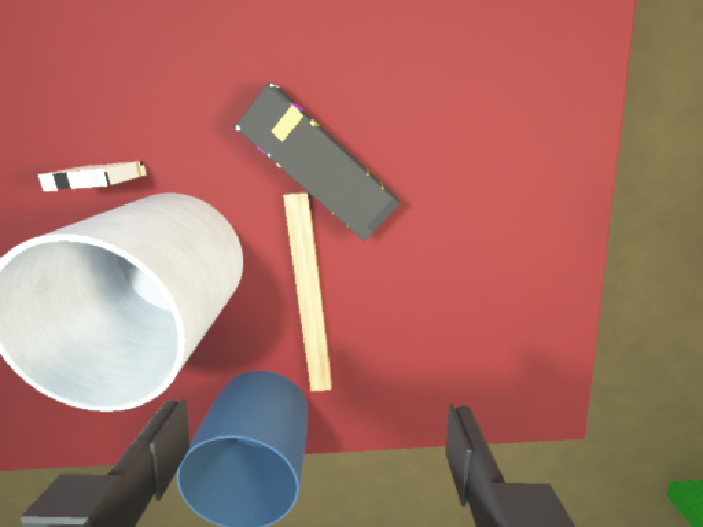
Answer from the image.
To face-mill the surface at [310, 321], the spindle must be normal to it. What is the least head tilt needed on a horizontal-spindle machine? 90 degrees
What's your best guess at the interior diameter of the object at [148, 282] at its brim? 9.3 centimeters
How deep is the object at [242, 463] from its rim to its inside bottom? 7.5 centimeters
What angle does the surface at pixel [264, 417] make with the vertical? 1 degree
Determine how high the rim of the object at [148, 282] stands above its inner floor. 11.2 centimeters
